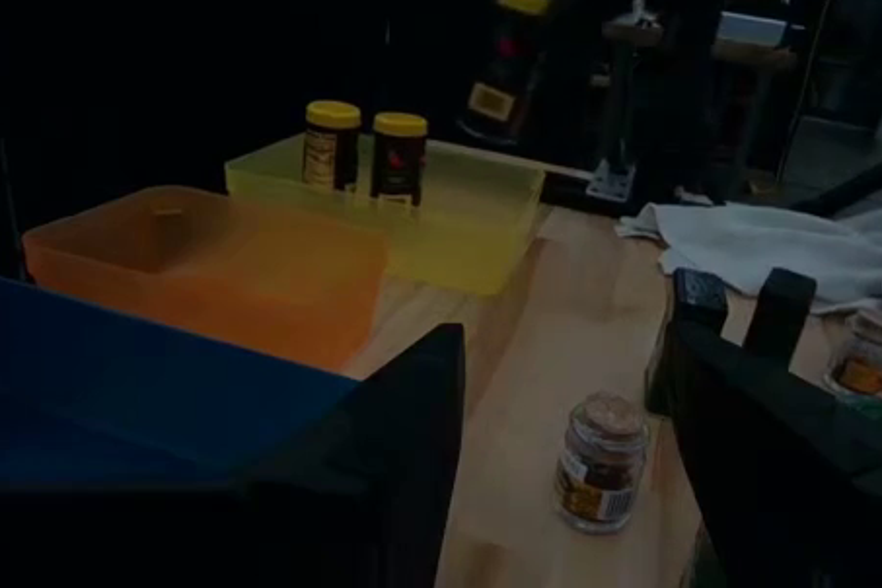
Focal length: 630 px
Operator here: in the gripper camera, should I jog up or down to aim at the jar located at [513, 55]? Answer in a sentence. Go up.
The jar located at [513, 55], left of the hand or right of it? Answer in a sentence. Pretty sure it's left.
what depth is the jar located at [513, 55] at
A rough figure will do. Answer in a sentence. Its depth is about 18 in.
